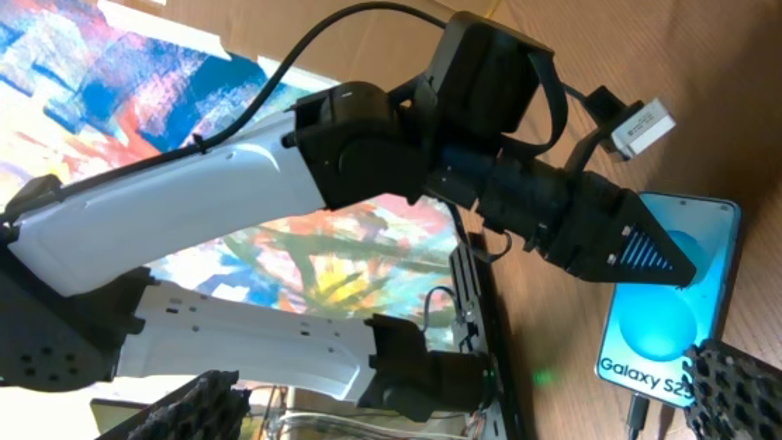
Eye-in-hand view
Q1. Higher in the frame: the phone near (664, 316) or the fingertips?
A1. the phone near (664, 316)

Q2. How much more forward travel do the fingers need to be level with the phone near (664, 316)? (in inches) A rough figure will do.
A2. around 8 inches

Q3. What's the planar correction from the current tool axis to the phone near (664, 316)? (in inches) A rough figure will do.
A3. 6 inches to the right and 5 inches down

